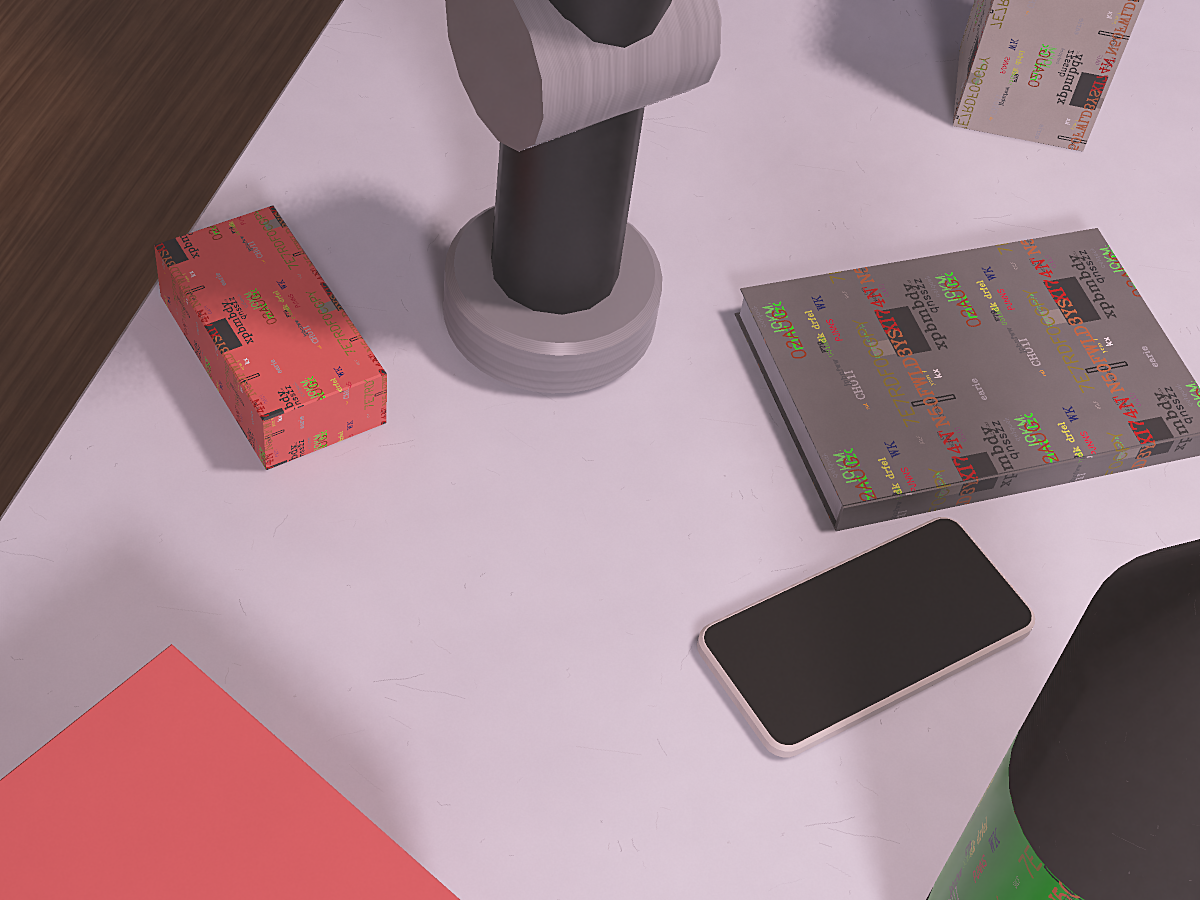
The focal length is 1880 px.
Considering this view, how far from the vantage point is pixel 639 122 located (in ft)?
2.615

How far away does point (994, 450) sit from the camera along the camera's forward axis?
85.8cm

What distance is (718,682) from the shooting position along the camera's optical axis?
0.789 m

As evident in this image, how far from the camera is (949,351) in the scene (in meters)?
0.893

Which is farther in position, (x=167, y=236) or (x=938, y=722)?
(x=167, y=236)

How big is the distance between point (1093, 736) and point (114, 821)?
1.050 feet

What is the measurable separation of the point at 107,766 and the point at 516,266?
12.18 inches

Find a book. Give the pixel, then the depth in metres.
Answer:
[970,376], 0.884 metres

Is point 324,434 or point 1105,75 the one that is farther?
point 1105,75

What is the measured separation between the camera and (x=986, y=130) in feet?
3.340

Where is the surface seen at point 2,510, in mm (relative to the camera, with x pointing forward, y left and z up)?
(1904, 606, -61)

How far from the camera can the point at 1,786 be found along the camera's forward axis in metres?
0.632

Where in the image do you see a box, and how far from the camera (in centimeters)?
[271,336], 83.4 centimeters

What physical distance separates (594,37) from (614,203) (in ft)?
0.348

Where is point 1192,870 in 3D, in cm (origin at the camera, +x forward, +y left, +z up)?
(53.9, -17.0, -12.1)

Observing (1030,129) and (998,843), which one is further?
(1030,129)

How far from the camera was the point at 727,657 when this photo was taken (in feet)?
2.584

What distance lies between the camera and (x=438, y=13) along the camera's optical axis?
3.401 ft

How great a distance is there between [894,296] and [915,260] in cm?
2.8
